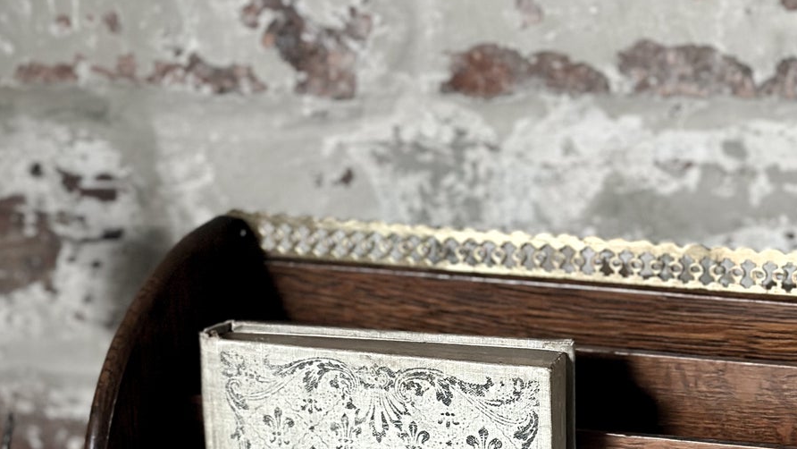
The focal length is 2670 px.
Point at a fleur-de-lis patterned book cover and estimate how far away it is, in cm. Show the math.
Pixel: (391, 412)
Endpoints: (202, 392), (571, 433)
Span in the image = √((571 − 202)² + (433 − 392)²) = 371 px
Physical span ≈ 10.5 cm
Distance = focal length × physical span ÷ span in the image = 2670 × 10.5 ÷ 371 = 75.6 cm
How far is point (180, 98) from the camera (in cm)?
95.1
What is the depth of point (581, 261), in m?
0.833
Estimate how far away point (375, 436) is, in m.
0.758
